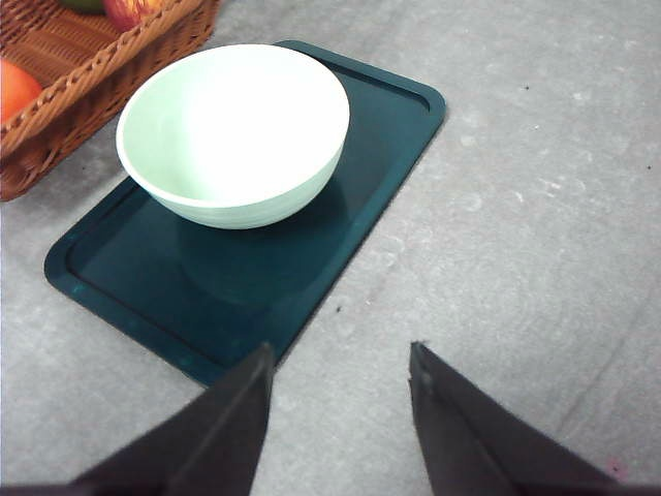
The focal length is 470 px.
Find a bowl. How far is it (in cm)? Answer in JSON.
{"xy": [232, 134], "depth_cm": 32.0}
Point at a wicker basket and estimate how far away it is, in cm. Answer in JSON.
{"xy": [90, 66], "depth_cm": 29.7}
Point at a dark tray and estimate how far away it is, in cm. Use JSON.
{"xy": [198, 293], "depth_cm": 27.6}
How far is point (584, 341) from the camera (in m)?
0.259
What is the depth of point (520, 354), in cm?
25.6
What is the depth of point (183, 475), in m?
0.069
